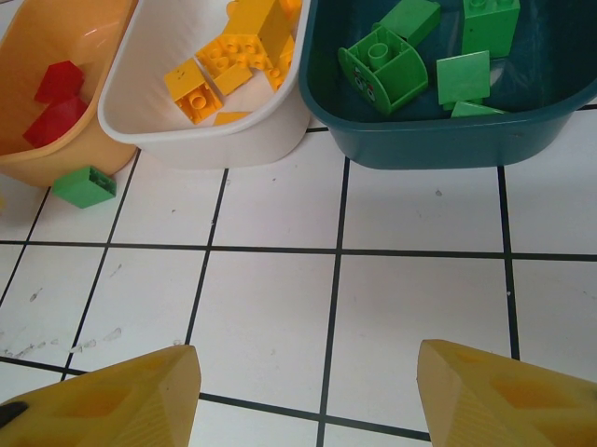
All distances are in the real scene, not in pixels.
Distance (the spot at pixel (383, 87), the spot at pixel (395, 157)) - 5.3 centimeters
viewer distance to the spot at pixel (139, 228) - 30.5 centimeters
the spot at pixel (517, 199) z-depth - 22.1 centimeters
depth to the spot at pixel (493, 368) - 7.3 centimeters
distance between the spot at pixel (235, 420) and the spot at pixel (493, 368) - 19.0 centimeters
depth reading for the spot at pixel (235, 420) - 22.2 centimeters
measured depth of the spot at pixel (383, 87) - 24.2 centimeters
distance camera to the spot at pixel (509, 227) - 21.6 centimeters
